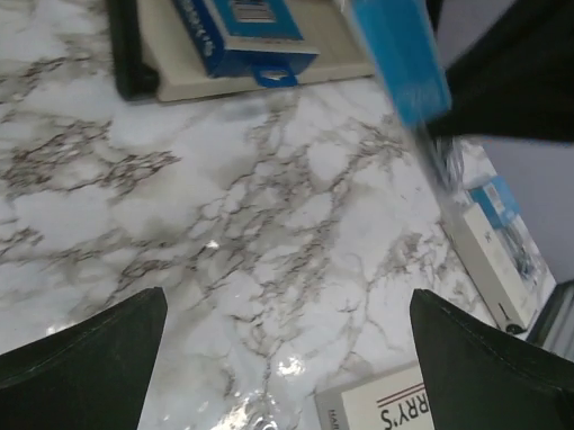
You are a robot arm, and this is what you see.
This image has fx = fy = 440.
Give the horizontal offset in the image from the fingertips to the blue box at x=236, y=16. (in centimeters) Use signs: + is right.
-5.1
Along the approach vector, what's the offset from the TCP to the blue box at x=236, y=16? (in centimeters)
30.0
